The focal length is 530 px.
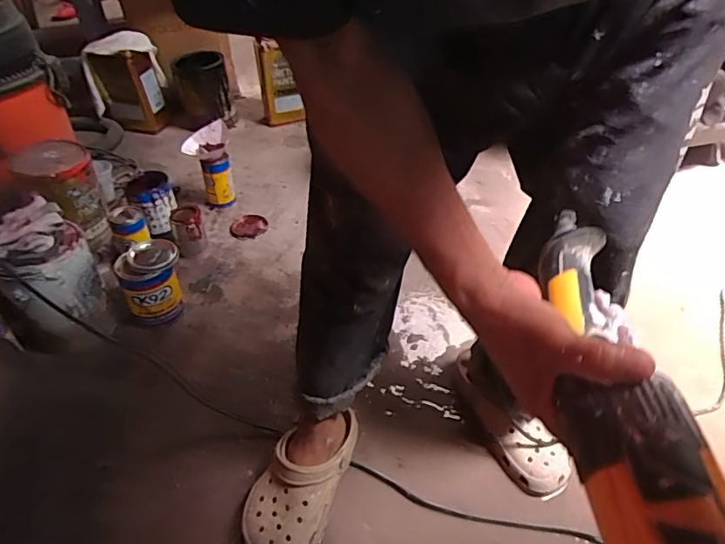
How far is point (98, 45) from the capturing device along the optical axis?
5.463ft

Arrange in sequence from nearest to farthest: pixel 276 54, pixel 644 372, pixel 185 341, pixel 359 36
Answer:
pixel 644 372
pixel 359 36
pixel 185 341
pixel 276 54

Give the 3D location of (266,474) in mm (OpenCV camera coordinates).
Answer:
(-143, 302, 791)

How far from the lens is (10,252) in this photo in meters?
0.87

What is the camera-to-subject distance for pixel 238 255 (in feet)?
4.07

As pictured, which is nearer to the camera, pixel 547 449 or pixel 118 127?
pixel 547 449

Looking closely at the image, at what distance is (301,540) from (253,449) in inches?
7.38

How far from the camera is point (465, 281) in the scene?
37.7 cm

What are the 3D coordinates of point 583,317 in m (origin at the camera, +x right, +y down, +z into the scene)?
(0.156, 0.032, 0.371)

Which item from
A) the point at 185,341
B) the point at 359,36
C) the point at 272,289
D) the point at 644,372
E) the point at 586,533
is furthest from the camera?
the point at 272,289

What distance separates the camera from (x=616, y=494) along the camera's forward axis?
292 millimetres

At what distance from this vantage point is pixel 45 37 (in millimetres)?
1423

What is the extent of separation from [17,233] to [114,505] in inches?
19.00

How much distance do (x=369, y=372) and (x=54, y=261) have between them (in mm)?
569

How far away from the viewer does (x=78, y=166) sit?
1.19 m

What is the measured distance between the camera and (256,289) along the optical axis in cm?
114.8

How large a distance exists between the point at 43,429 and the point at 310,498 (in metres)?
0.48

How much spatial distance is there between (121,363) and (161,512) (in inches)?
13.74

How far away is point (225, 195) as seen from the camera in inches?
54.08

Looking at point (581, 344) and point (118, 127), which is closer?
point (581, 344)

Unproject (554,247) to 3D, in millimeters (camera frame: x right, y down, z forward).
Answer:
(147, -19, 403)

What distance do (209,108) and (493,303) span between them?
1560mm

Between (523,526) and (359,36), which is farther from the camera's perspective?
(523,526)
